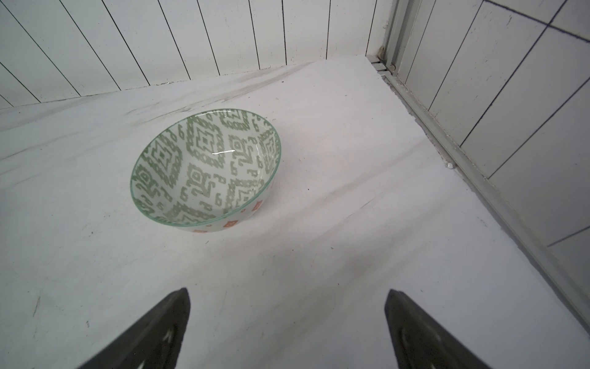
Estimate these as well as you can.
<question>I want to know how far the point at [106, 120] is from the camera. Report lengths in millimeters. Leave out the unit.</question>
<answer>319</answer>
<question>I want to know how far the point at [154, 266] is from the camera. Report lengths in millimeters. Leave out the unit.</question>
<answer>173</answer>
<question>I want to know how far the point at [482, 47] is from the camera. Report lengths in millimeters. Leave out the unit.</question>
<answer>248</answer>
<question>I want to know how far the point at [147, 201] is from the camera. Report lengths in millimeters. Leave out the unit.</question>
<answer>151</answer>
<question>I want to know how far the point at [414, 231] is from the camera. Report lengths in millimeters. Leave out the unit.</question>
<answer>175</answer>
<question>I want to know how far the point at [519, 73] is from the camera. Report lengths in millimeters. Leave out the unit.</question>
<answer>217</answer>
<question>Give an estimate of the distance between the point at [519, 73] and the point at [157, 122]. Report lengths in millimeters. Leave out the unit.</question>
<answer>445</answer>
